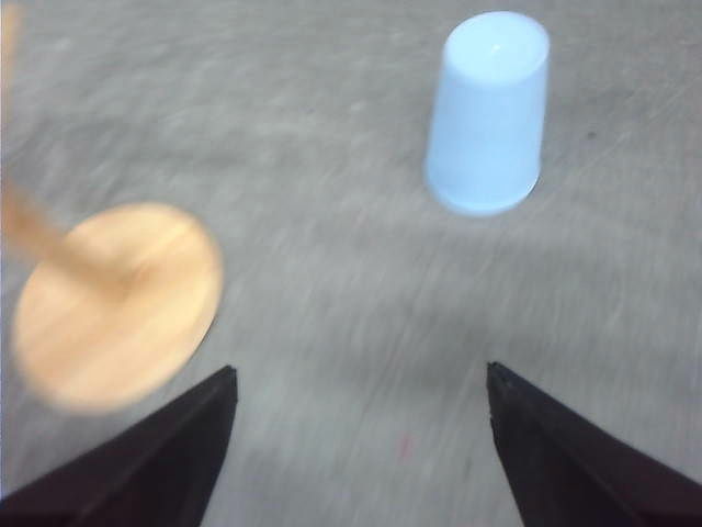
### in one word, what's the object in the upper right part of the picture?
cup

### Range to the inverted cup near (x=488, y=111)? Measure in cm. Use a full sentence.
Along the camera's viewing axis, the inverted cup near (x=488, y=111) is 28.5 centimetres out.

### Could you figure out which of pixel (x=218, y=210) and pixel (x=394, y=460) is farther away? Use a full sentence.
Out of pixel (x=218, y=210) and pixel (x=394, y=460), the one further from the camera is pixel (x=218, y=210).

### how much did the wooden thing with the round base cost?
i can't tell what it cost from a photo.

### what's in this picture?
an upside-down blue cup and a wooden stand with a round base on a dark grey surface, with two black gripper fingers at the bottom.

